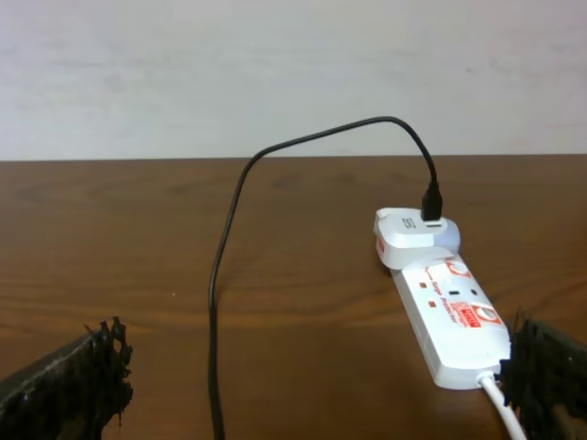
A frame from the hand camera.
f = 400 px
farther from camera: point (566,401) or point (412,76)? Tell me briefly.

Point (412,76), it's more distant.

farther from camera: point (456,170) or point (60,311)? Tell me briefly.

Point (456,170), it's more distant.

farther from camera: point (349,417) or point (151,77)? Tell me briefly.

Point (151,77), it's more distant.

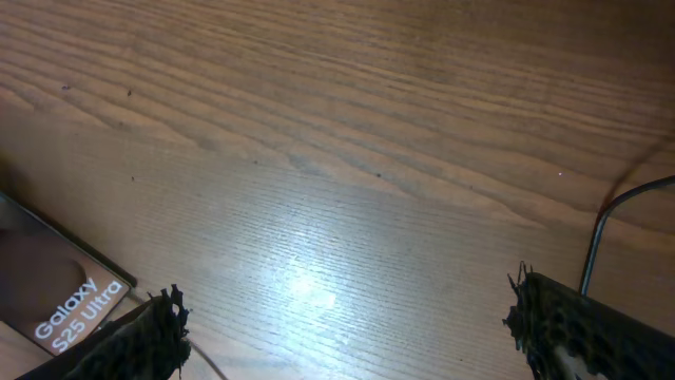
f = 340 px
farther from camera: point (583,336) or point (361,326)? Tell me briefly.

Point (361,326), it's more distant.

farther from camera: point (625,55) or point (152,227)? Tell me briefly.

Point (152,227), it's more distant.

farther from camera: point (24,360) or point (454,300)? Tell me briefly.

Point (24,360), it's more distant.

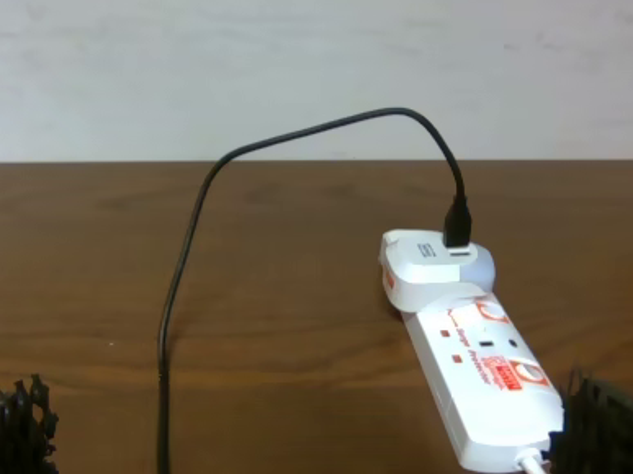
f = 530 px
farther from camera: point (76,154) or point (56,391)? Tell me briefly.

Point (76,154), it's more distant.

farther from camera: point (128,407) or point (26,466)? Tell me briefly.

Point (128,407), it's more distant.

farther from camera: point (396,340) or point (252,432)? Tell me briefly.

Point (396,340), it's more distant.

